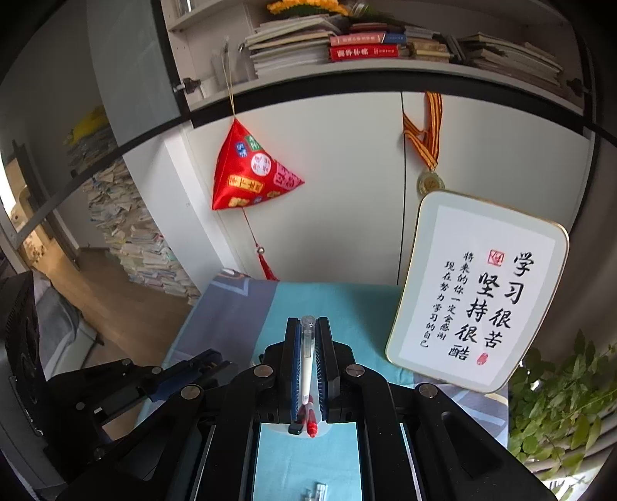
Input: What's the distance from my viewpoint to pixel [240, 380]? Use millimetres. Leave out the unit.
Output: 74
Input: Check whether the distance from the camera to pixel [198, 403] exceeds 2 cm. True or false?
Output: True
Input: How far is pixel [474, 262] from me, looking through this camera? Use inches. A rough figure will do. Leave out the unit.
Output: 8
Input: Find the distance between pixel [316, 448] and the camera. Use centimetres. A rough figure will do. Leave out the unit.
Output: 24
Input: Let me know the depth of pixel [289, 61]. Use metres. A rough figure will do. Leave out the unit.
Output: 0.38
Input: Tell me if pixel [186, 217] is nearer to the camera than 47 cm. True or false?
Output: False
